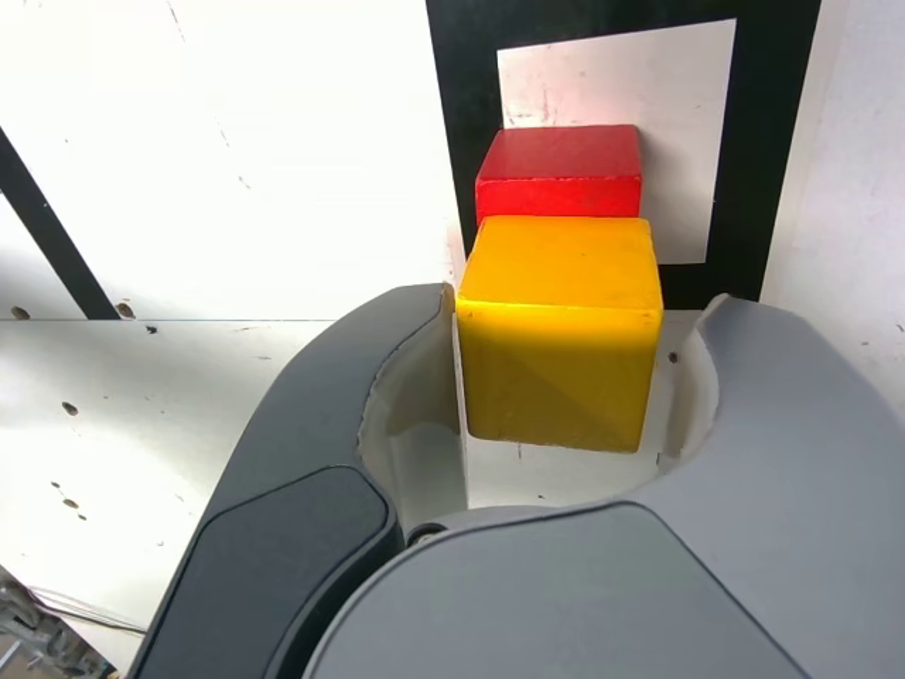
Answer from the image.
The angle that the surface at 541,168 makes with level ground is 89 degrees.
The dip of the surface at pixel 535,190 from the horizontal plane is 3 degrees.
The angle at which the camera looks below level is 51 degrees.
